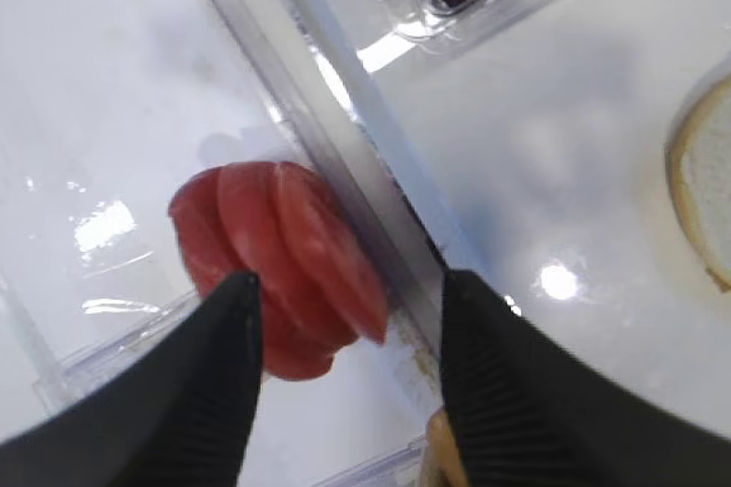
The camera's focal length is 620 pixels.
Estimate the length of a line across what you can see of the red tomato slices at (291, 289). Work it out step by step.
True size ~ 8.7 cm
Endpoints: (223, 166), (333, 363)
Size in pixels = sqrt((333 - 223)**2 + (363 - 166)**2) = 226 px
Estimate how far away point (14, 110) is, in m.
0.28
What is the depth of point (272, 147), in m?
0.26
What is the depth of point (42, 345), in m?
0.29
